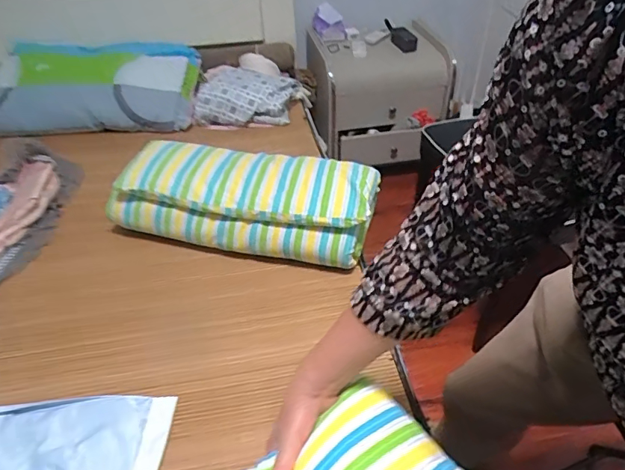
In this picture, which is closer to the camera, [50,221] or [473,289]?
[473,289]

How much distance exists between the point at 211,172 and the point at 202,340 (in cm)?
34.1

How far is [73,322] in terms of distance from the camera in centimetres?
82.1

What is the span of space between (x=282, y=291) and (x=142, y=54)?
1.01 m

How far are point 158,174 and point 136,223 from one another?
0.12 meters

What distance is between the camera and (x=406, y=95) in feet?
5.45

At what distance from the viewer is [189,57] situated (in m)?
1.49

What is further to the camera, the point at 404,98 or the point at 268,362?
the point at 404,98

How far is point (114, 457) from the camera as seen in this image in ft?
2.03

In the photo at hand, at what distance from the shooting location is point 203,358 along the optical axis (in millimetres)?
755

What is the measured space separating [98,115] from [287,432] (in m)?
1.10

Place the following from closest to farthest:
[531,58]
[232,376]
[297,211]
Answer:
[531,58], [232,376], [297,211]

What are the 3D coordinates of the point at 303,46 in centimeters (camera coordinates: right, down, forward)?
(-3.2, -65.5, 161.4)

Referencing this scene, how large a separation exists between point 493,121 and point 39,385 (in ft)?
2.45

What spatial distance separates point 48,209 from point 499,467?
44.30 inches

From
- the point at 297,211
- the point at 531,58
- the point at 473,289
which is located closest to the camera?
the point at 531,58

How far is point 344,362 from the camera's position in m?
0.49

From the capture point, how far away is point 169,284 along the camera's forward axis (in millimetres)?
885

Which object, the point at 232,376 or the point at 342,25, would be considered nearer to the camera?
the point at 232,376

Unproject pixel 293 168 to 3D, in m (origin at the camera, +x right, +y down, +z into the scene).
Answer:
(-0.039, -0.134, 0.941)

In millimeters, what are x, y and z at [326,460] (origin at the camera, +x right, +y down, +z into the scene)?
(13, 212, 437)

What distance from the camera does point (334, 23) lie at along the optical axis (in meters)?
1.67

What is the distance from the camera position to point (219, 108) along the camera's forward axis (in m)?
1.33
